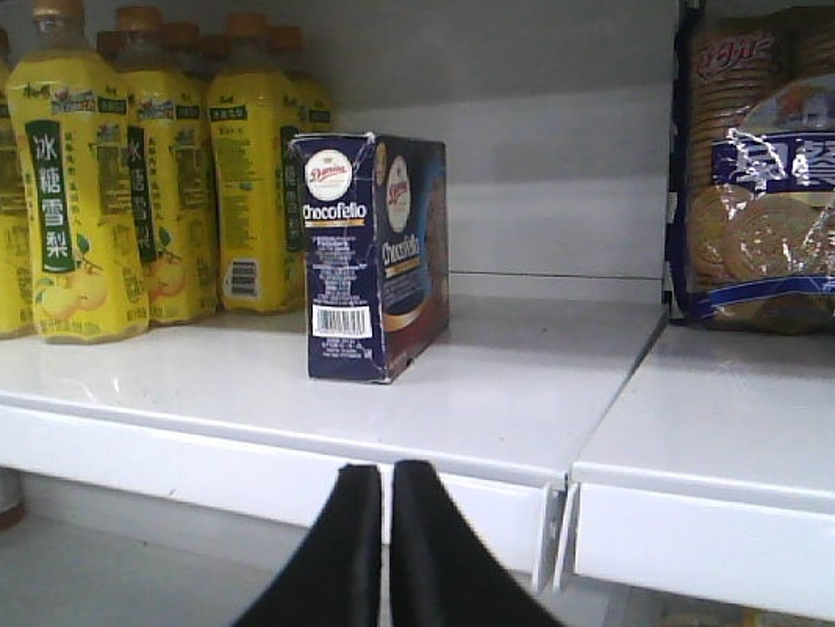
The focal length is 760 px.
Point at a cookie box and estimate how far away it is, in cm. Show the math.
Position in the image: (368, 252)
Endpoints: (365, 133), (374, 381)
Span in pixels = sqrt((374 - 365)^2 + (381 - 133)^2) = 248 px
True span ≈ 11.8 cm
Depth = focal length * true span / span in pixels = 760 * 11.8 / 248 = 36.2 cm
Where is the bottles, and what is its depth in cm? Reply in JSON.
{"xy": [78, 196], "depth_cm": 46.7}
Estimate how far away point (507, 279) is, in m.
0.618
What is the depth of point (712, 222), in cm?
45.6
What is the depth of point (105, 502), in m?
0.896
